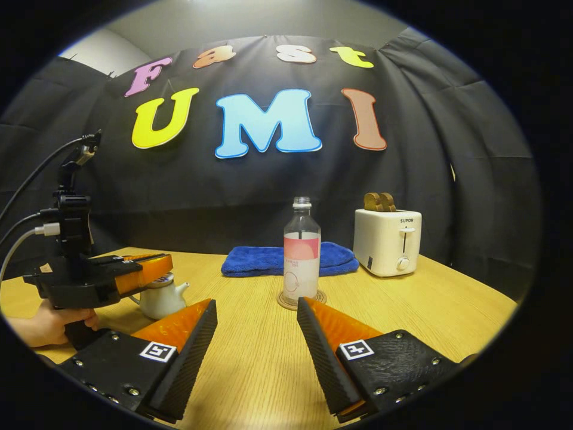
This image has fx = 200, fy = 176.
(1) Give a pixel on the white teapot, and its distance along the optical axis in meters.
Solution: (162, 301), 0.202 m
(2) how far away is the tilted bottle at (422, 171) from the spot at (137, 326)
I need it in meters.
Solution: can't see any tilted bottle
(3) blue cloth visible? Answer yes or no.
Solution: yes
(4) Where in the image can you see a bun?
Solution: bun not found
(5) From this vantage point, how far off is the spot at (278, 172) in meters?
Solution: 0.583
